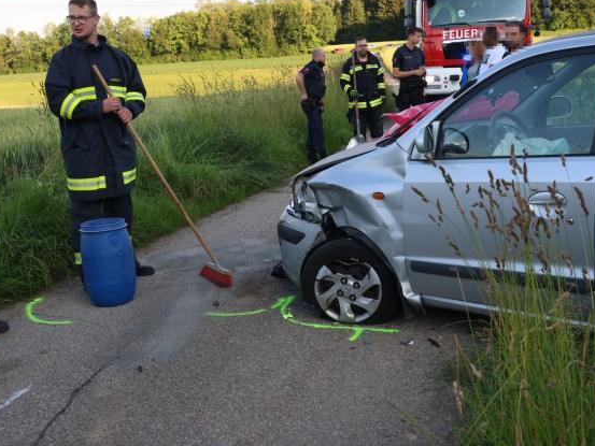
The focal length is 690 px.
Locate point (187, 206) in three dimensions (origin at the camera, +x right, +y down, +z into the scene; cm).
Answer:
(-134, -20, 841)

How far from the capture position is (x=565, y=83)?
12.7ft

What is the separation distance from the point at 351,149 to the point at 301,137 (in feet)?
26.1

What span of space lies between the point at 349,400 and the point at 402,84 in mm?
9568

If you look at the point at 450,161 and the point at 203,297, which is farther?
the point at 203,297

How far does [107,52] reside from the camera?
5457mm

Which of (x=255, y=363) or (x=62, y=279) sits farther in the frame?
(x=62, y=279)

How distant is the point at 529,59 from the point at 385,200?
1.14 m

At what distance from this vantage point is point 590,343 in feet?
9.15

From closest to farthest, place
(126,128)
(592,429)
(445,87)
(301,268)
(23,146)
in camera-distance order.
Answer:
(592,429), (301,268), (126,128), (23,146), (445,87)

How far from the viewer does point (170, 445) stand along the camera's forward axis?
10.5 ft

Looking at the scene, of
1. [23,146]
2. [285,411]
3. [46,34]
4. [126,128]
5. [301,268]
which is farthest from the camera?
[46,34]

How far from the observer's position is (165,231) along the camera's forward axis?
25.0 feet

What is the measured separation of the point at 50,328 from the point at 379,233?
246 cm

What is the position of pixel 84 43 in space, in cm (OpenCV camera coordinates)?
(-166, -140, 536)

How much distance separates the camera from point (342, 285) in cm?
444

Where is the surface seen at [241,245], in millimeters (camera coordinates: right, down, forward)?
(-561, 227, 6874)

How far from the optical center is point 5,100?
108 ft

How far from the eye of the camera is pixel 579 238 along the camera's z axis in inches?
136

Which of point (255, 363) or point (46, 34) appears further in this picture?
point (46, 34)

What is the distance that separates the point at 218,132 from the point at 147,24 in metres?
65.2

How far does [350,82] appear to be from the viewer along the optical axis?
11197 millimetres

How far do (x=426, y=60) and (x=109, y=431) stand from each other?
13.0 metres
